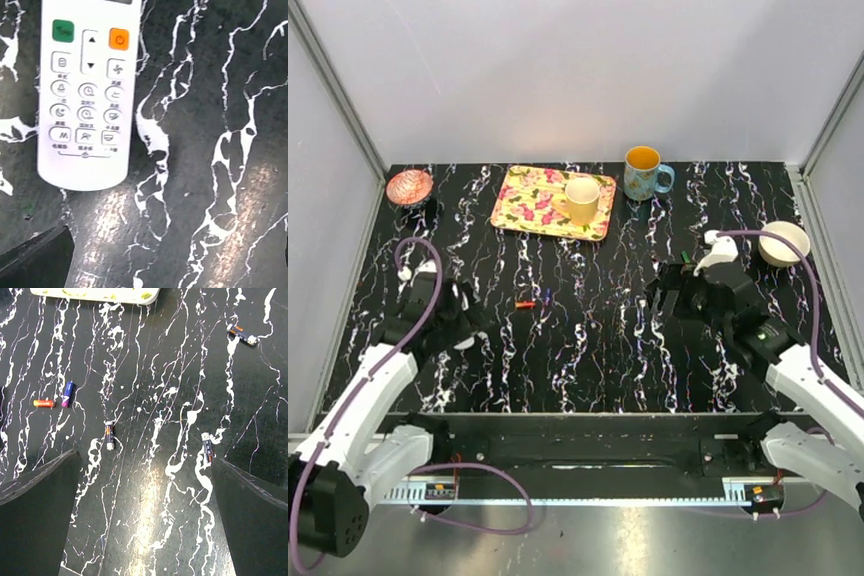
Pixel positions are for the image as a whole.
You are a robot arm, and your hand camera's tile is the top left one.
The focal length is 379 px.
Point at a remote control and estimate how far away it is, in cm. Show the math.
Location: (87, 66)
Endpoints: (41, 68), (135, 71)
Size in pixels = √((135 − 41)² + (71 − 68)²) = 94 px
True size ≈ 4.5 cm
Distance = focal length × true size / size in pixels = 379 × 4.5 / 94 = 18.1 cm
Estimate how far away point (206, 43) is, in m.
0.220
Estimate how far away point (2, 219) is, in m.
0.211
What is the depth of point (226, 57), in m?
0.226
